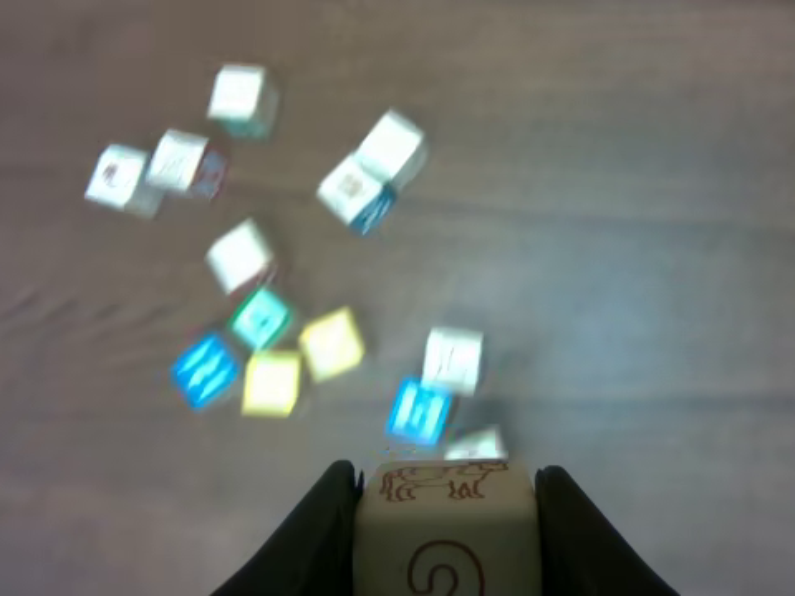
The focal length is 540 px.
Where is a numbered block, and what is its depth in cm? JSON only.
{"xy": [187, 168], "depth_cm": 33.4}
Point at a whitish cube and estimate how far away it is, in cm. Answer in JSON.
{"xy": [393, 149], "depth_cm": 32.3}
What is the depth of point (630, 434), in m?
0.315
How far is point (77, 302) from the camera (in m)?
0.360
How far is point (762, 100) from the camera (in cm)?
33.9
